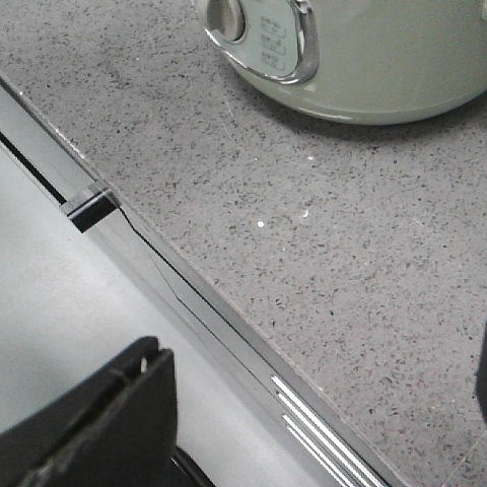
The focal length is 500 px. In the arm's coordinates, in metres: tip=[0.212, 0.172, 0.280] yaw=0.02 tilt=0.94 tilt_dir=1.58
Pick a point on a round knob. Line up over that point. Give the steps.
Round knob: at (223, 17)
Spot straight below the gripper: (324, 473)
Error right in the image ≈ -0.055 m
Error up in the image ≈ 0.234 m
Image right, in the arm's axes = (cos(yaw), sin(yaw)) = (cos(0.02), sin(0.02)) = (1.000, 0.020)
Image up, in the arm's axes = (-sin(yaw), cos(yaw)) = (-0.020, 1.000)
Move = error right × image right + error up × image up = -0.055 × (1.000, 0.020) + 0.234 × (-0.020, 1.000) = (-0.060, 0.233) m
Target = tip + move = (0.212, 0.172) + (-0.060, 0.233) = (0.152, 0.405) m
Distance to move = √((-0.060)² + 0.233²) = 0.241 m
Lined up to begin with (within 0.02 m)? 0.241 ≥ 0.02, so no
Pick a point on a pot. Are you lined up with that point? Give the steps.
Pot: at (350, 61)
Spot straight below the gripper: (324, 473)
Error right in the image ≈ 0.019 m
Error up in the image ≈ 0.206 m
Image right, in the arm's axes = (cos(yaw), sin(yaw)) = (cos(0.02), sin(0.02)) = (1.000, 0.020)
Image up, in the arm's axes = (-sin(yaw), cos(yaw)) = (-0.020, 1.000)
Move = error right × image right + error up × image up = 0.019 × (1.000, 0.020) + 0.206 × (-0.020, 1.000) = (0.015, 0.206) m
Target = tip + move = (0.212, 0.172) + (0.015, 0.206) = (0.227, 0.378) m
Distance to move = √(0.015² + 0.206²) = 0.207 m
Lined up (within 0.02 m)? 0.207 ≥ 0.02, so no
